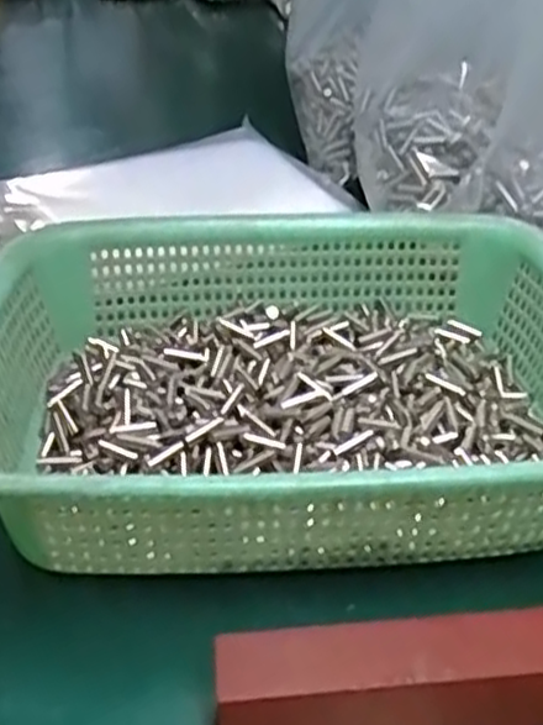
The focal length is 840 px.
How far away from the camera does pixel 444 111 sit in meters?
0.59

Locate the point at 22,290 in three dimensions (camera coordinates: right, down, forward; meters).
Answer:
(-0.125, -0.036, 0.425)

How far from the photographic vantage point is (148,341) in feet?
1.43

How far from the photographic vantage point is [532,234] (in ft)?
1.46

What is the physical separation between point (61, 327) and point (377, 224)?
18.3cm

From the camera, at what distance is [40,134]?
31.85 inches

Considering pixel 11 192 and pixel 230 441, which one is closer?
pixel 230 441

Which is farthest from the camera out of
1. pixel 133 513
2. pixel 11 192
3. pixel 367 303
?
pixel 11 192

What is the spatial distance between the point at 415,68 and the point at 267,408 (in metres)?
0.32

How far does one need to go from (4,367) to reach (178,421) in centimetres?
8.4

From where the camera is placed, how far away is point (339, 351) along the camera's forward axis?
1.435ft

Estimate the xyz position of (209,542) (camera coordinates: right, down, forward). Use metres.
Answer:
(-0.024, 0.070, 0.322)

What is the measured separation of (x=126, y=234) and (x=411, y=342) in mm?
165

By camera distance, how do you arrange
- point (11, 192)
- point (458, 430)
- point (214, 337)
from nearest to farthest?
point (458, 430) → point (214, 337) → point (11, 192)

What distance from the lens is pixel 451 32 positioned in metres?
0.59

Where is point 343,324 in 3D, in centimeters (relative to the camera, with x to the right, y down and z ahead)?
(4.0, -2.1, 46.0)

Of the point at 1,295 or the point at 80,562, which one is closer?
the point at 80,562

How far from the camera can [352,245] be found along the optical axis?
473 millimetres

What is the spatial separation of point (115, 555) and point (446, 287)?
0.837 ft

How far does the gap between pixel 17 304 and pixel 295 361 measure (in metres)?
0.14

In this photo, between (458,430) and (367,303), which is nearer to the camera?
(458,430)

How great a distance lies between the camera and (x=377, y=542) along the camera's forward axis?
0.33m

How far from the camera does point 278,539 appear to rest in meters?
0.33
